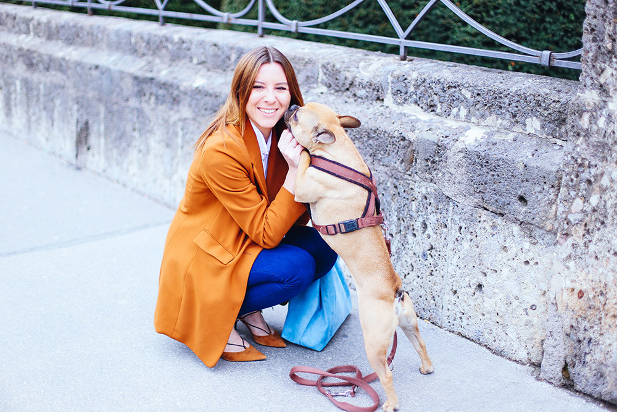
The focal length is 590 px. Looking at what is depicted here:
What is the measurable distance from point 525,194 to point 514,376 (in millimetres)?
915

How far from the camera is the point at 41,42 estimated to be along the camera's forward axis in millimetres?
6586

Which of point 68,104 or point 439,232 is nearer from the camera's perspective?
point 439,232

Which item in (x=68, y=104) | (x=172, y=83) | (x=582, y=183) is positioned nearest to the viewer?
(x=582, y=183)

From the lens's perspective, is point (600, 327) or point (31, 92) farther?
point (31, 92)

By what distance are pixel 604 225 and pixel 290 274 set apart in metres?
1.44

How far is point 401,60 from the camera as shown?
12.3ft

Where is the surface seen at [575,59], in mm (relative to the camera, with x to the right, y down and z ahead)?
(2074, -1136, 4598)

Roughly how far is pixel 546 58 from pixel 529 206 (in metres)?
0.88

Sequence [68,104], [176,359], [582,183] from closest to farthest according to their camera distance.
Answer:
[582,183]
[176,359]
[68,104]

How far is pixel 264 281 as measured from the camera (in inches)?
116

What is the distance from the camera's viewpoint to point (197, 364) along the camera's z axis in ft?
10.1

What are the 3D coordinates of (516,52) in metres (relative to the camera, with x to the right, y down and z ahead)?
(1.84, -1.35, 5.22)

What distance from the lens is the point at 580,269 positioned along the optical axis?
268cm

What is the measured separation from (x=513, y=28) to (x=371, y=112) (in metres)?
1.76

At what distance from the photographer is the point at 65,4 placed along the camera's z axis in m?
6.69

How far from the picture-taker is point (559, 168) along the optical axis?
8.89ft

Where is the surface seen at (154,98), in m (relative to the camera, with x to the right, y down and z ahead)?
(-1.36, -0.95, 5.24)

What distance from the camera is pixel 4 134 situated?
7191mm

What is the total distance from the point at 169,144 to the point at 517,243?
3.24m

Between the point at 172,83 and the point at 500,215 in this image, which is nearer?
the point at 500,215

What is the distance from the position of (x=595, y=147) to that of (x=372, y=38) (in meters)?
1.85

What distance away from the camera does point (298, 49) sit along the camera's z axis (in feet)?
13.9
